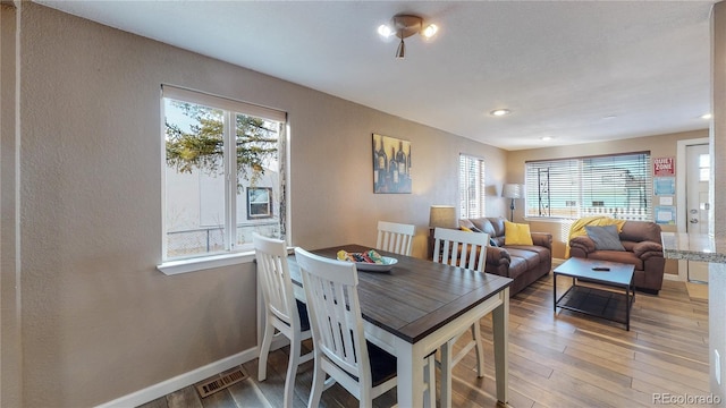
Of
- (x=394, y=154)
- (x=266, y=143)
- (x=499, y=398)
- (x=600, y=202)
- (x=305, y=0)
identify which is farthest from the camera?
(x=600, y=202)

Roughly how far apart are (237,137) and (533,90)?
260 centimetres

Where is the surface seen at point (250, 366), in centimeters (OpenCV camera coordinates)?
(-84, 122, 208)

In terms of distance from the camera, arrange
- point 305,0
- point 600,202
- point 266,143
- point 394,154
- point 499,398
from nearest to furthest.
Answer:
1. point 305,0
2. point 499,398
3. point 266,143
4. point 394,154
5. point 600,202

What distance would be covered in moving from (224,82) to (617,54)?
108 inches

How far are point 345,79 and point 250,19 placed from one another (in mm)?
924

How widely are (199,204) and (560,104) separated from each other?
11.6 ft

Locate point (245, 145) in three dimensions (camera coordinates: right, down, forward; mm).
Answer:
(-943, -469, 2232)

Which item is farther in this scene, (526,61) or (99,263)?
(526,61)

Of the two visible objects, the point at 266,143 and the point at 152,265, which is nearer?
the point at 152,265

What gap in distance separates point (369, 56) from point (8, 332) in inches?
94.7

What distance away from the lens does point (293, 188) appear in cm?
238

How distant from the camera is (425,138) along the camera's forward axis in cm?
380

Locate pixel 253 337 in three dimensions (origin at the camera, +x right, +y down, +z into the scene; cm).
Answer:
(-86, 105, 218)

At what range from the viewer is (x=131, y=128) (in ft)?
5.54

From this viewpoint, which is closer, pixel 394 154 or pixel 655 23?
pixel 655 23

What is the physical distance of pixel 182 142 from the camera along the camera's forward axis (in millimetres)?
1954

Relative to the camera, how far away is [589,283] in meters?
3.79

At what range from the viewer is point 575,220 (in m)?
4.92

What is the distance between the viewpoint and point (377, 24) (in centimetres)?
154

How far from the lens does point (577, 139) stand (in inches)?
181

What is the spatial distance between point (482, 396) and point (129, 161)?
262cm

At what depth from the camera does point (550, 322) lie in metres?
2.72
